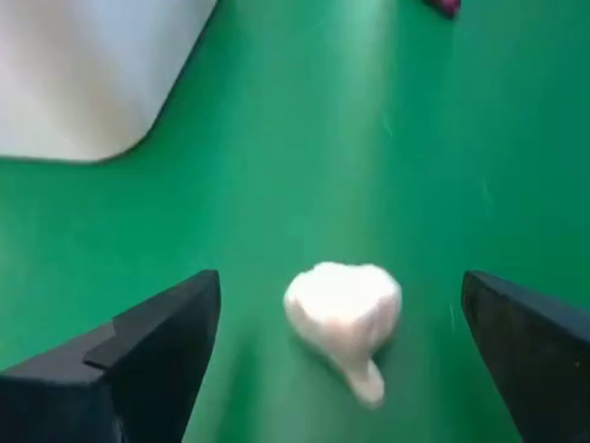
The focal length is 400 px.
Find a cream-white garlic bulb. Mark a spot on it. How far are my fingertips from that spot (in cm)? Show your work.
Where the fingertips would meet: at (343, 296), depth ≈ 11.0 cm
Cream-white garlic bulb: at (343, 316), depth ≈ 10.1 cm
Ahead = object depth - fingertip depth = 10.1 - 11.0 = -0.9 cm
Right of the fingertips ≈ -0.1 cm
Down from the fingertips ≈ 0.4 cm
Straight-line distance = √(ahead² + right² + down²) = √((-0.9)² + (-0.1)² + 0.4²) = 1.0 cm
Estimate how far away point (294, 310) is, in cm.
10.9
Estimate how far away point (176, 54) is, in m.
0.203
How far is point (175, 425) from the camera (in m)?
0.080
